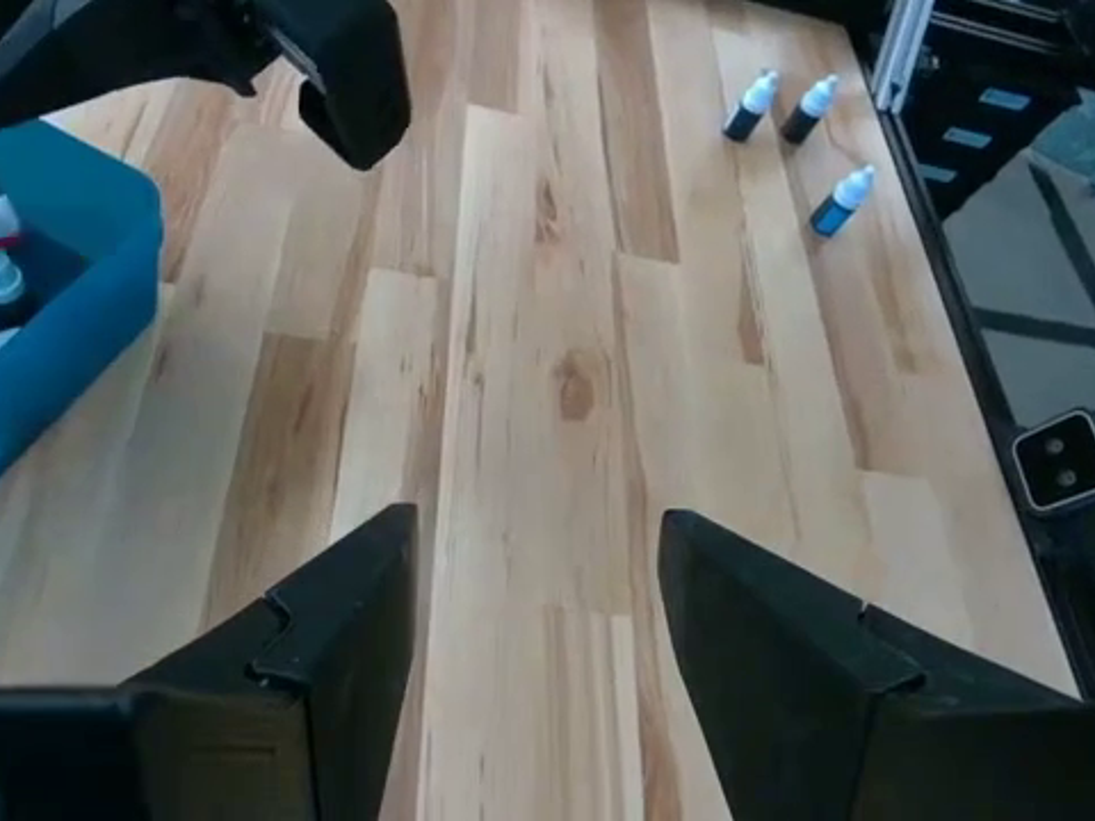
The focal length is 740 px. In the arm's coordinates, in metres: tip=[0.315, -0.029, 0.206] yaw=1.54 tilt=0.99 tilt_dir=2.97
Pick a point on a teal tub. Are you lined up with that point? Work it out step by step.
Teal tub: at (28, 343)
Where the gripper would land if it went straight down: (398, 786)
Error right in the picture ≈ -0.150 m
Error up in the picture ≈ 0.124 m
Picture right, in the arm's axes = (cos(yaw), sin(yaw)) = (cos(1.54), sin(1.54)) = (0.031, 1.000)
Picture up, in the arm's axes = (-sin(yaw), cos(yaw)) = (-1.000, 0.031)
Move = error right × picture right + error up × picture up = -0.150 × (0.031, 1.000) + 0.124 × (-1.000, 0.031) = (-0.129, -0.146) m
Target = tip + move = (0.315, -0.029) + (-0.129, -0.146) = (0.186, -0.175) m
Distance to move = √((-0.129)² + (-0.146)²) = 0.195 m
Lined up (within 0.02 m)? 0.195 ≥ 0.02, so no
